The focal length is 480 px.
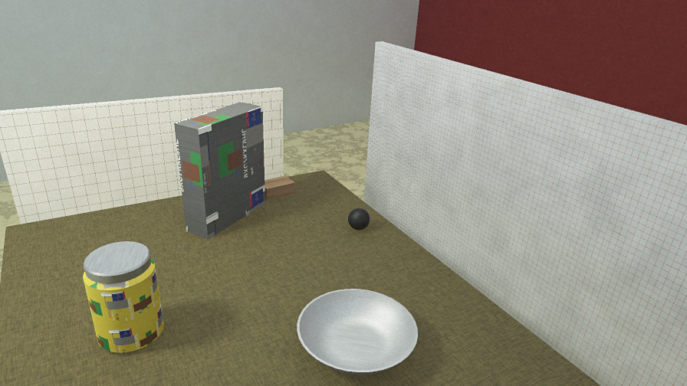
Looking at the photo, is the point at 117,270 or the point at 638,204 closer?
the point at 117,270

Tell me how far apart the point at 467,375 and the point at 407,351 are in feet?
0.276

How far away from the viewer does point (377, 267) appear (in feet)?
2.695

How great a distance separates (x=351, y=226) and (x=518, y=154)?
329 mm

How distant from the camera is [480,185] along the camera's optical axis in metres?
0.918

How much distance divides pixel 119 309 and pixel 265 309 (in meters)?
0.204

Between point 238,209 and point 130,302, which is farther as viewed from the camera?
point 238,209

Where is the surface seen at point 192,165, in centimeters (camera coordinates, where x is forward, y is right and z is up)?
(82.3, -25.9, 4.8)

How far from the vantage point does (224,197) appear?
88.8 cm

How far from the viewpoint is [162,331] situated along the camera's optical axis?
2.136 ft

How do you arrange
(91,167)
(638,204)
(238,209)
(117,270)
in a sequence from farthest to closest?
(91,167) > (238,209) > (638,204) > (117,270)

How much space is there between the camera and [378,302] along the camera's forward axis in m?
0.697

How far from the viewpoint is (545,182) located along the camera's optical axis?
0.787 m

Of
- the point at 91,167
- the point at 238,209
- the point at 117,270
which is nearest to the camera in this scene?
the point at 117,270

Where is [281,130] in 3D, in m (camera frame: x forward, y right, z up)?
(1.405, -0.181, 0.183)

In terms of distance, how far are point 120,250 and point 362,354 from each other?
339 millimetres

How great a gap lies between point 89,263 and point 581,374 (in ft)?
2.096

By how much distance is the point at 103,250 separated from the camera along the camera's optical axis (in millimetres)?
609

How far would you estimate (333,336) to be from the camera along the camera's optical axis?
66.0cm

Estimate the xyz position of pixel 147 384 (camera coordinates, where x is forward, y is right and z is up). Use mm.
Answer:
(577, -236, -231)

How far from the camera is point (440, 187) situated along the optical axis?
102.2 centimetres

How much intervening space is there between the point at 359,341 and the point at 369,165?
0.662m

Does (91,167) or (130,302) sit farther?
(91,167)
